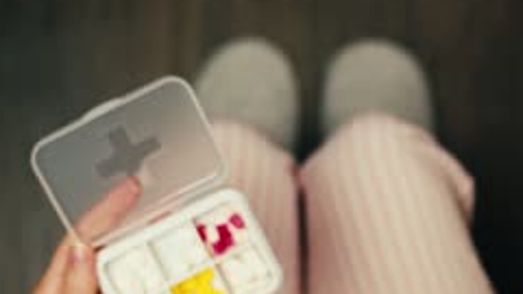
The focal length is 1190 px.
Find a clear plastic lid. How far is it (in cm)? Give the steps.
Position in the image: (129, 162)
Opposite edges: (53, 201), (208, 123)
Span in the image = √((208 - 53)² + (201 - 123)²) = 174 px
True span ≈ 8.3 cm
Distance from the camera = focal length × true span / span in the image = 1190 × 8.3 / 174 = 56.8 cm
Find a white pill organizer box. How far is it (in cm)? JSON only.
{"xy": [157, 214], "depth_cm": 58.4}
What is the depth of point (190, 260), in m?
0.58
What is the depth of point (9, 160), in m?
0.85
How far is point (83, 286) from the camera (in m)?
0.53
